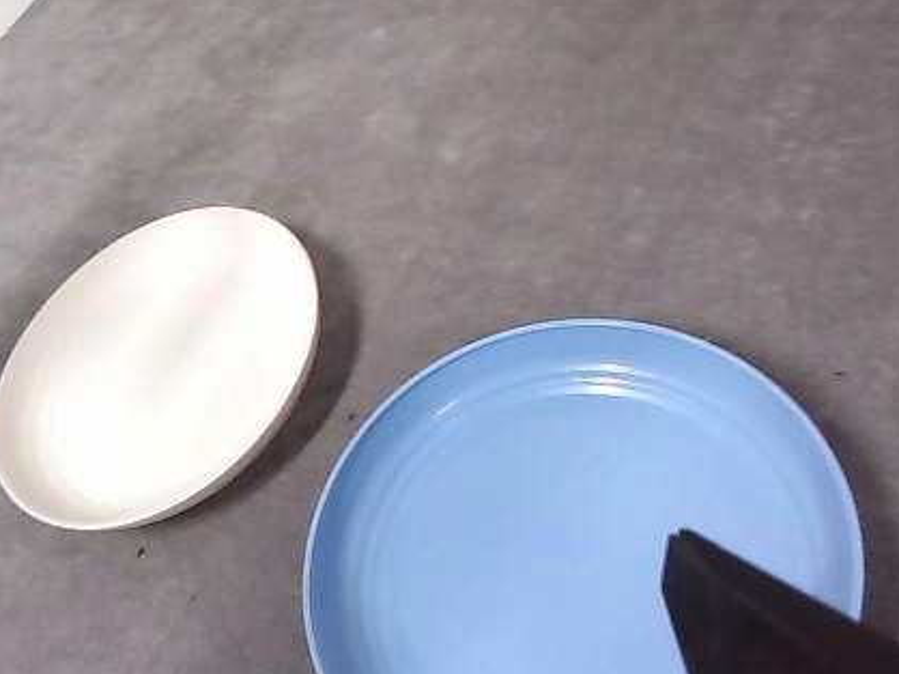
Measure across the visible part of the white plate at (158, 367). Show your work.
Actual size ≈ 19.6 cm
Edge pixels: (20, 507), (293, 235)
Size in the image = √((293 − 20)² + (507 − 235)²) = 385 px
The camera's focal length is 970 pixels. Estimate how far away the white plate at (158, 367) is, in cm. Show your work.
Depth = focal length × actual size / size in the image = 970 × 19.6 / 385 = 49.4 cm
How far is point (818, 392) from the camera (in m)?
0.370
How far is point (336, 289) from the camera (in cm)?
51.0
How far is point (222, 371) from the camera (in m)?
0.504
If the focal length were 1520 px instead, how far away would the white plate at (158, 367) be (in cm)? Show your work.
Depth = focal length × actual size / size in the image = 1520 × 19.6 / 385 = 77.4 cm
